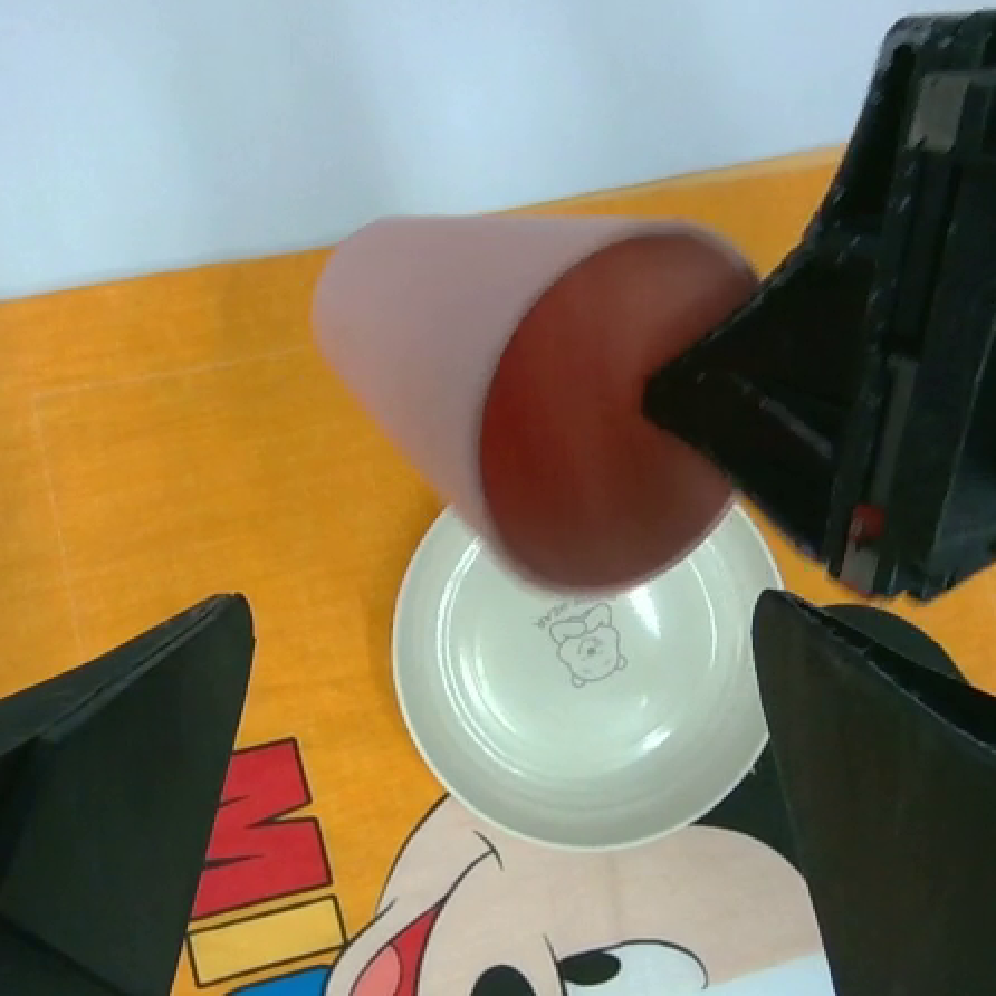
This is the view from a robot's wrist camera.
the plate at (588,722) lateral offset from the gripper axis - Right: 4.6cm
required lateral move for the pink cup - Right
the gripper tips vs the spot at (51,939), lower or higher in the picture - Higher
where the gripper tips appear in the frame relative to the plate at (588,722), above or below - Above
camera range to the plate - 44.4cm
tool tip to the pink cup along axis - 8.2cm
